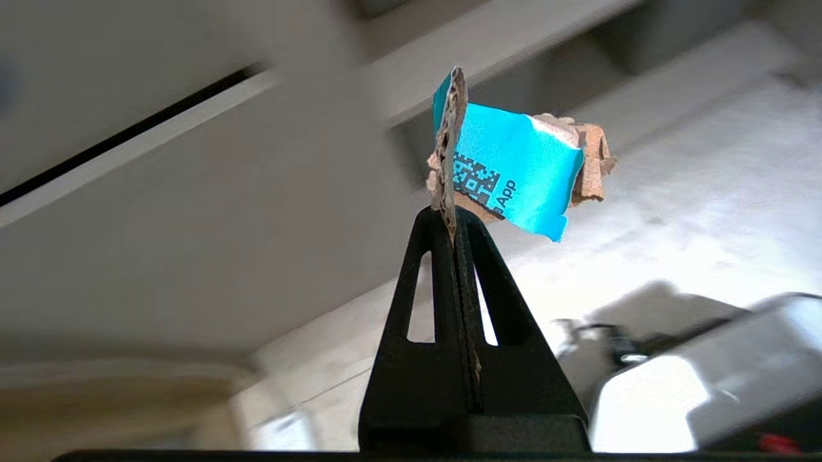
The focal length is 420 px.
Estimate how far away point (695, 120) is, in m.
0.78
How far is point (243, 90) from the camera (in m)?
0.26
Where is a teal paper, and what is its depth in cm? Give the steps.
Location: (517, 165)
Edges: (503, 215), (530, 117)
Span in the image = √((530 - 503)² + (215 - 117)²) = 102 px
Actual span ≈ 2.7 cm
Distance = focal length · actual span / span in the image = 420 · 2.7 / 102 = 11.1 cm
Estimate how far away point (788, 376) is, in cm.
42.8
